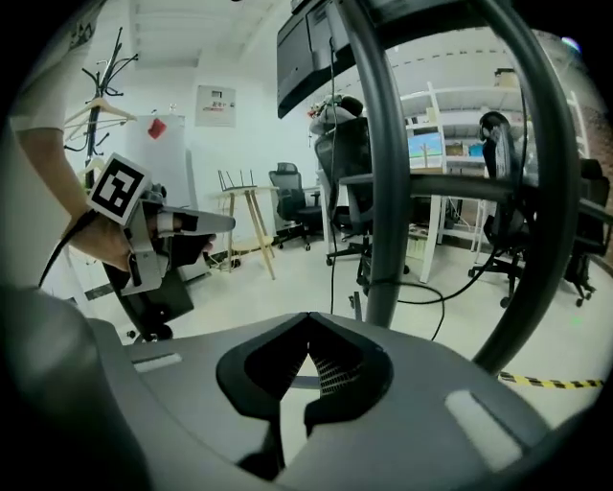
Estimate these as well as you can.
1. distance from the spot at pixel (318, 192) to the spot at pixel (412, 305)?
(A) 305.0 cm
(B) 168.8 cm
B
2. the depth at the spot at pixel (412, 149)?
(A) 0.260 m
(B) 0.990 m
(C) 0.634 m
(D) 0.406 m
B
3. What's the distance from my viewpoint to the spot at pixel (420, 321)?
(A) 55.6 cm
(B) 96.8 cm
A
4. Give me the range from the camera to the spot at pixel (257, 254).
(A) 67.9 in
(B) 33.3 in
A
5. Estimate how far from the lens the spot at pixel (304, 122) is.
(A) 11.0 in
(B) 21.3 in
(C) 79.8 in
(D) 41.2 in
C
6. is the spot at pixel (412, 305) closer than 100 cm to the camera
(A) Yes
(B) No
A
